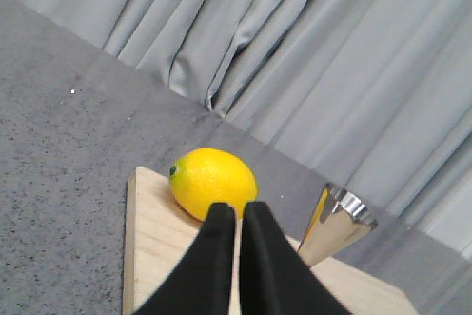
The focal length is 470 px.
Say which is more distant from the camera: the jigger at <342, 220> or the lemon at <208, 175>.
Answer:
lemon
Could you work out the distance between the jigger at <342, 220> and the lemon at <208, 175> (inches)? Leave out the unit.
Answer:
4.8
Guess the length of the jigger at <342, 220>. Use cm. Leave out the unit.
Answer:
5.4
